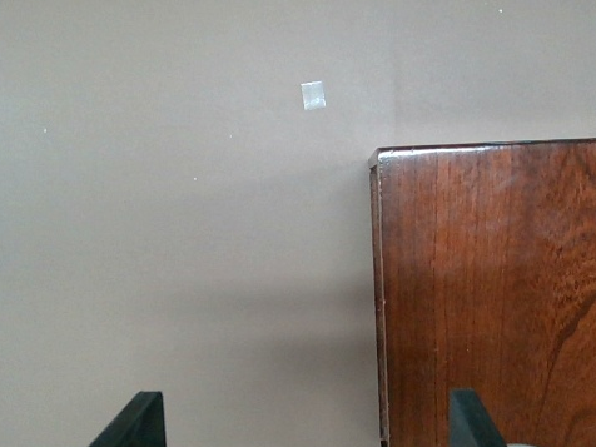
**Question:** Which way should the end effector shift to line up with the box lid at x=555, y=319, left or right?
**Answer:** Hmm, right.

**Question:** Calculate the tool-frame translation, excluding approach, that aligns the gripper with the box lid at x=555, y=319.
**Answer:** Move the gripper 17.1cm to the right and 2.5cm down.

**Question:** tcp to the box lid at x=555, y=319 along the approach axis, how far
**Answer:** 19.4cm or so.

